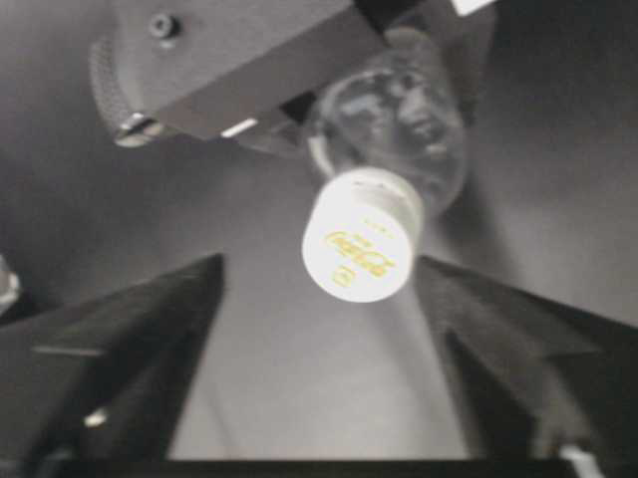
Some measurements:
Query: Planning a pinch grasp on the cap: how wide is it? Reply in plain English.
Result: The span of the cap from edge to edge is 31 mm.
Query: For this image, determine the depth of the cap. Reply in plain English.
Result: The depth at the cap is 169 mm.
